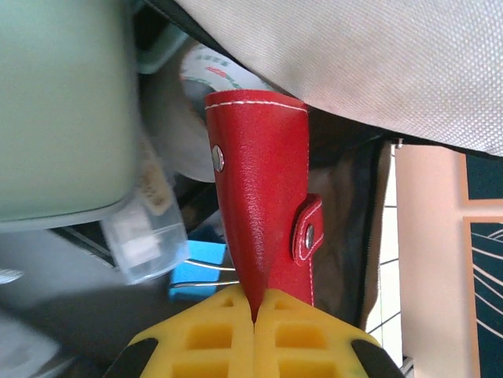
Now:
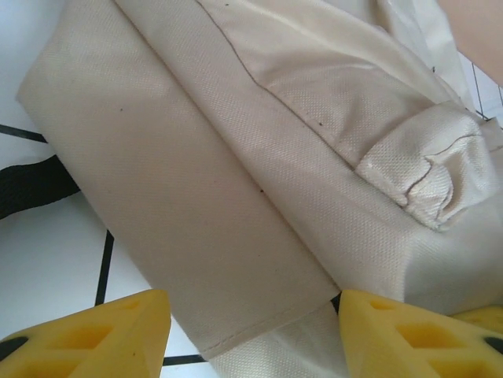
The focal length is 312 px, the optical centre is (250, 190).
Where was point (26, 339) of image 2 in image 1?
on the gripper
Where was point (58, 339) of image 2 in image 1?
on the gripper
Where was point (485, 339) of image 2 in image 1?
on the gripper
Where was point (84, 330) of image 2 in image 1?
on the gripper
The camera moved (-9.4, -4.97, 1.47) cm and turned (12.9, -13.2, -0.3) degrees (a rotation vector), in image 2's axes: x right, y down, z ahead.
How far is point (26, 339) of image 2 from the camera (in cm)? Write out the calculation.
Match in image 1: it moves with the camera, so can't triangulate
Depth ~ 6.5 cm
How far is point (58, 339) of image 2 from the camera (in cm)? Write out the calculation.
Match in image 1: it moves with the camera, so can't triangulate
Depth ~ 6.6 cm
